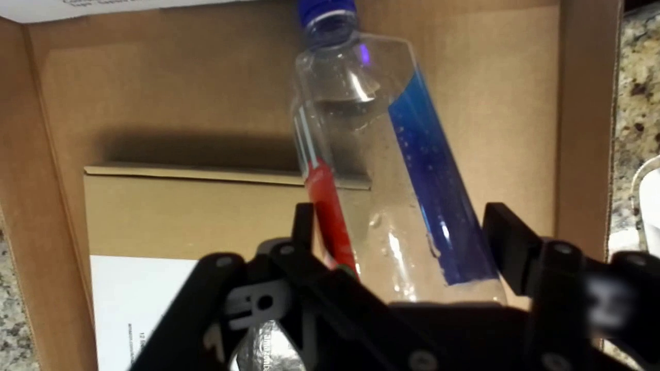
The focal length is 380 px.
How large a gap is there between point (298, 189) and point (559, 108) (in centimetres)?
16.0

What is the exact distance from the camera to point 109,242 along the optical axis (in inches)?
8.58

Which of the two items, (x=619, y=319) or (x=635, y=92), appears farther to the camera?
(x=635, y=92)

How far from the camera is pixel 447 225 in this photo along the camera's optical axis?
0.16m

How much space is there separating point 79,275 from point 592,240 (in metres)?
0.31

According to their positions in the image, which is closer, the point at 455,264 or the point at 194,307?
the point at 194,307

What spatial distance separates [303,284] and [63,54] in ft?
0.73

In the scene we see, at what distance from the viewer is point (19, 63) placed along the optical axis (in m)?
0.22

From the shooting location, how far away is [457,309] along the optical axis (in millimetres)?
96

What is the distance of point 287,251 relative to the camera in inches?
4.65

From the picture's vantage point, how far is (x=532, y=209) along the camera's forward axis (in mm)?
235

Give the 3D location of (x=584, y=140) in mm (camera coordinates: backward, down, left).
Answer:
(-208, -25, -139)

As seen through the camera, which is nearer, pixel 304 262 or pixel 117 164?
pixel 304 262

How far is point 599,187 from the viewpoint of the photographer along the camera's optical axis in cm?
20.2

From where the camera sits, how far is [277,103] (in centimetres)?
22.7

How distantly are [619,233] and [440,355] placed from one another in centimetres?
23.6

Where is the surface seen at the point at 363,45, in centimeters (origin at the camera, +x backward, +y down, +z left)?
(-19.9, -7.5, -1.6)

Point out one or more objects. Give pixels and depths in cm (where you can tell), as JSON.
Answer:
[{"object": "carton", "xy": [206, 216], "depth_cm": 21.6}, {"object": "brown cardboard box", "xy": [588, 129], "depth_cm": 20.5}, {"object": "clear plastic bottle", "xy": [384, 206]}]
